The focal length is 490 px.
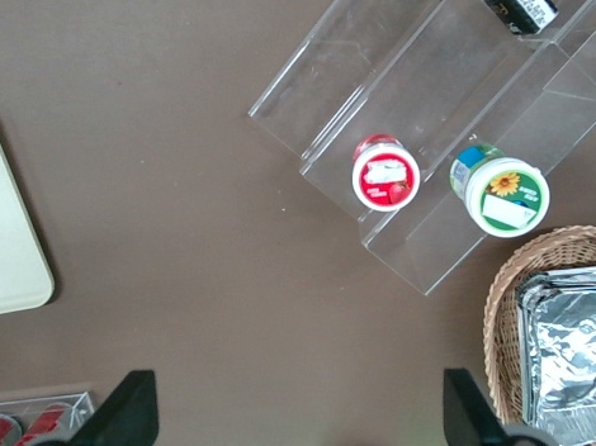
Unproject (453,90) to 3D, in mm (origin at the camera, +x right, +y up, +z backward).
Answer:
(147, 125, -448)

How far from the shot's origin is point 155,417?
0.469ft

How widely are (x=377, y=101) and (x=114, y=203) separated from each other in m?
0.34

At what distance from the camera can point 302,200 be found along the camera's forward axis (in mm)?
582

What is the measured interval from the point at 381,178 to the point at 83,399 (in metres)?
0.54

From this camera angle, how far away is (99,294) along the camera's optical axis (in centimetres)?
64.9

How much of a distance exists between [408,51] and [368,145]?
95 millimetres

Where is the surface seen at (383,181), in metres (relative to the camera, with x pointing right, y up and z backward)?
(0.070, 0.034, -0.392)

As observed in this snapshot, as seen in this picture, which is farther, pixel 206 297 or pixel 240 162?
pixel 206 297

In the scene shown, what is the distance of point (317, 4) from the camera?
1.674 feet

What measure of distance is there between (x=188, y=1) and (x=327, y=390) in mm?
509

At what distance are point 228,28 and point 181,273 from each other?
0.984 feet

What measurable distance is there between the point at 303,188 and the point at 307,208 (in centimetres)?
2.5

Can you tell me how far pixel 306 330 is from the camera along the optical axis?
2.090 feet

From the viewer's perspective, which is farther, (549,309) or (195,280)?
(195,280)

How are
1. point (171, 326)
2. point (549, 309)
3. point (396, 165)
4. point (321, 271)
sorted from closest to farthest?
point (396, 165)
point (549, 309)
point (321, 271)
point (171, 326)

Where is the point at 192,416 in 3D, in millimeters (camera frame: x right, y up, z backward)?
(-145, -267, -696)

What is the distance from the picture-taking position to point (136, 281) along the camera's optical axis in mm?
638

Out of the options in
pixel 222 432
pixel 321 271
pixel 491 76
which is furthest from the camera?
pixel 222 432

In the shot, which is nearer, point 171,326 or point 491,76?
point 491,76

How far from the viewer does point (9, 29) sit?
1.808ft

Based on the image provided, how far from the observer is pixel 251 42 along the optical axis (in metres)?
0.53

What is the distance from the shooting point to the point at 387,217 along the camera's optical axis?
42.9 cm
